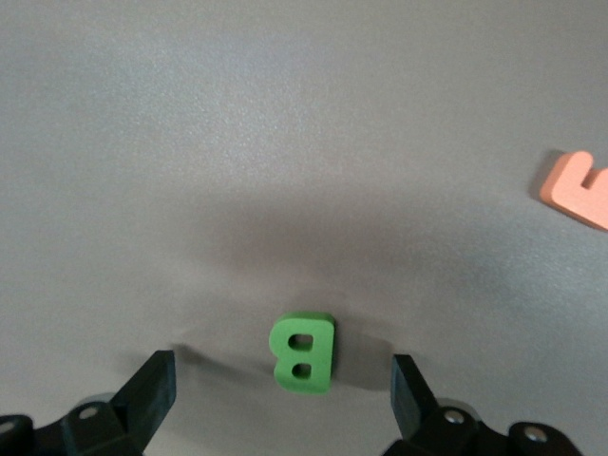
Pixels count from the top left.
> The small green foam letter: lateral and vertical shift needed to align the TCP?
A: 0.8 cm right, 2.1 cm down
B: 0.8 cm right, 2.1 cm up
B: 0.8 cm right, 2.1 cm up
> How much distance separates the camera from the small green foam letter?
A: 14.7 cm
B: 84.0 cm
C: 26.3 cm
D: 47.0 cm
A: 14.7 cm
